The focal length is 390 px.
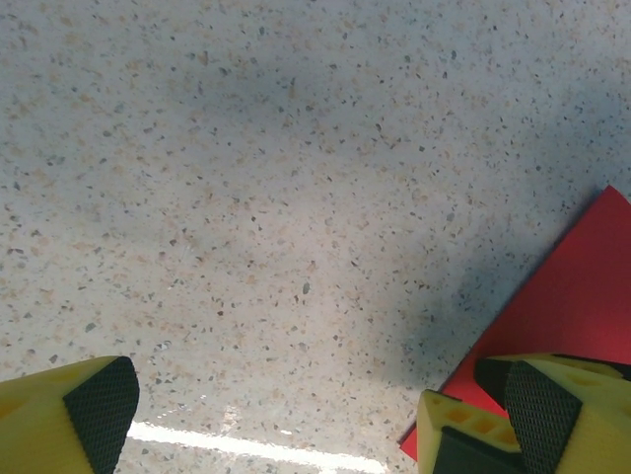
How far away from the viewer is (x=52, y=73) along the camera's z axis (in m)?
0.153

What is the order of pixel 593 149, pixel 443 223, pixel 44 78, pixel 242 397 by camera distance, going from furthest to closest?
pixel 593 149
pixel 443 223
pixel 242 397
pixel 44 78

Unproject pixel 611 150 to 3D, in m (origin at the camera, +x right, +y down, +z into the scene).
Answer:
(0.178, -0.051, 0.228)

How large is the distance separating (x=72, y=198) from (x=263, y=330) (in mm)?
99

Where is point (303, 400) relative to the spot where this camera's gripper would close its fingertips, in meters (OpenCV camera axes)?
(-0.007, 0.046, 0.095)

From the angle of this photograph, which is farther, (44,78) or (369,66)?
(369,66)

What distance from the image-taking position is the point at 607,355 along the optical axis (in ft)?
0.774

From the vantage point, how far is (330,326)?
189 millimetres

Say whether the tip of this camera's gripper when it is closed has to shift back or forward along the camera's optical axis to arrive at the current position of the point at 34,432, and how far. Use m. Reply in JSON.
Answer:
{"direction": "back", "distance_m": 0.031}

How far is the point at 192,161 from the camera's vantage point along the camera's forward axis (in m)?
0.168

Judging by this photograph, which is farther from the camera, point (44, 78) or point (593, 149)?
point (593, 149)

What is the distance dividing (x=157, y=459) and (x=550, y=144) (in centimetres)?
26.0

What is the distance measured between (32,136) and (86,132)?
20mm

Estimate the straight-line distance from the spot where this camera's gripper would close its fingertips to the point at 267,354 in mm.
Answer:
94

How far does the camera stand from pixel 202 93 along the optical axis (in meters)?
0.168

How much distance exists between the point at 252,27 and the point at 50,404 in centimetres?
16.3

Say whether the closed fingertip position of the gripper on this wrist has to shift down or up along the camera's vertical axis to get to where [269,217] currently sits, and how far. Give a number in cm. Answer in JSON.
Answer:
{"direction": "up", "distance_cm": 4.3}

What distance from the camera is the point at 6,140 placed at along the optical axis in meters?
0.150

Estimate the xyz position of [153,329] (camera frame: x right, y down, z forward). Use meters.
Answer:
(-0.071, 0.041, 0.168)

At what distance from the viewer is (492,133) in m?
0.206

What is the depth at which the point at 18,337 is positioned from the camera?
0.155 meters

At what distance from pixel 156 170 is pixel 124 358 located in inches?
3.82

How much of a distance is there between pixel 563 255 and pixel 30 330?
0.272 meters

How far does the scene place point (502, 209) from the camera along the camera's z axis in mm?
211

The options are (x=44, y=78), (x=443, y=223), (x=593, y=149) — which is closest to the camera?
(x=44, y=78)

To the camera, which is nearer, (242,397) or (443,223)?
(242,397)

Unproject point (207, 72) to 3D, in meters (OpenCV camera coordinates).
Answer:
(-0.047, -0.072, 0.168)
